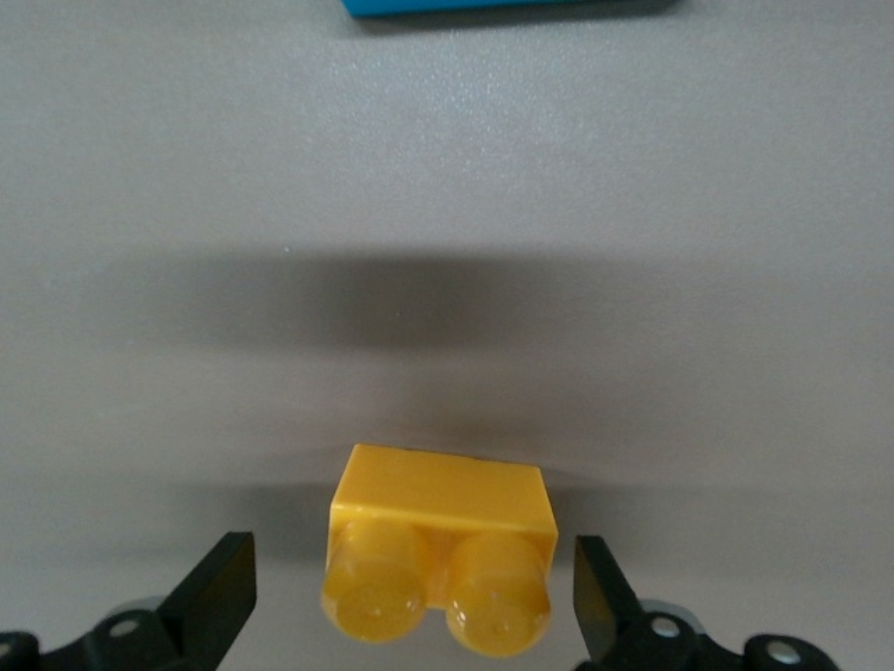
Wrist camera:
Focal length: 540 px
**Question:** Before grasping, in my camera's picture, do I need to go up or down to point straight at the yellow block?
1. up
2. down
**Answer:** 1

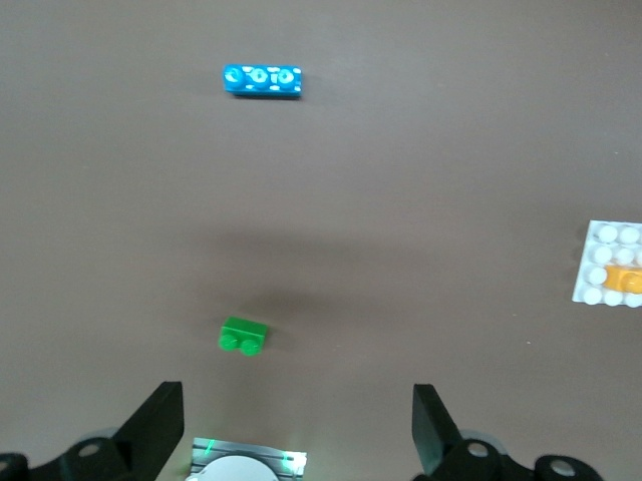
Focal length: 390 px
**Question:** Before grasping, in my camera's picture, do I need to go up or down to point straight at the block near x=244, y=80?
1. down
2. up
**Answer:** 2

